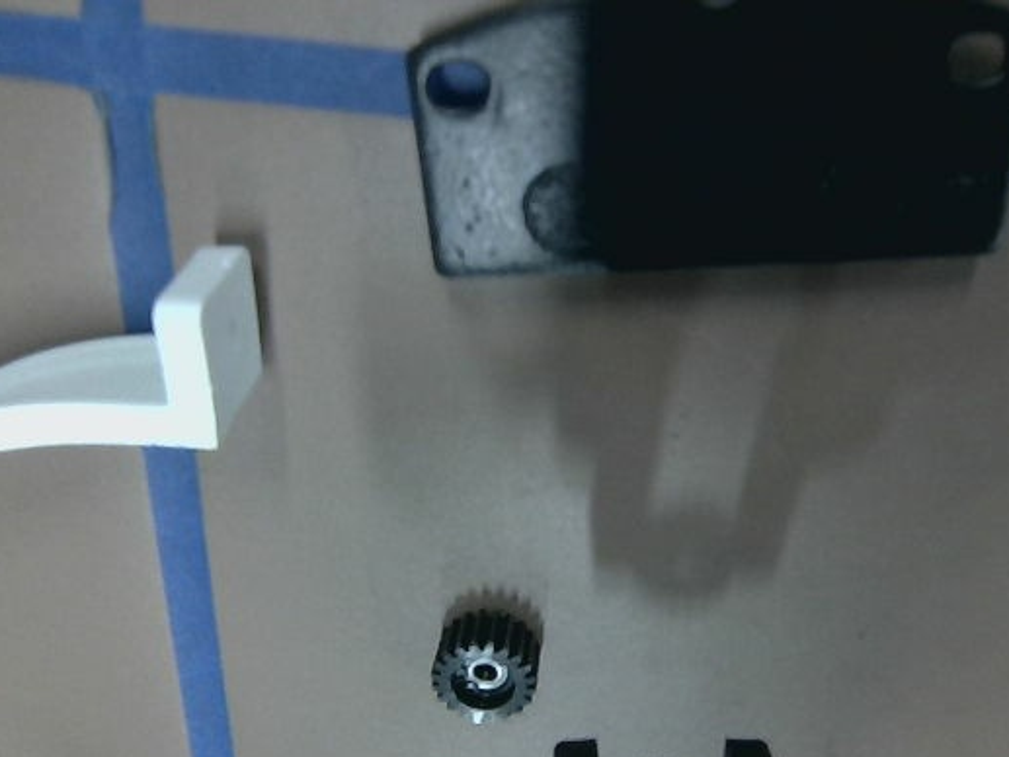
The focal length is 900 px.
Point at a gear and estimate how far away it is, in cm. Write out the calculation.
Pixel: (488, 648)
Edges: (479, 723), (491, 609)
Size in pixels = √((491 - 479)² + (723 - 609)²) = 115 px
Real size ≈ 2.4 cm
Distance from the camera = focal length × real size / size in pixels = 900 × 2.4 / 115 = 18.8 cm
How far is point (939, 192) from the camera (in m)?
0.14
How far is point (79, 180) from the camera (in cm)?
14.8
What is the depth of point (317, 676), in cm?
19.9
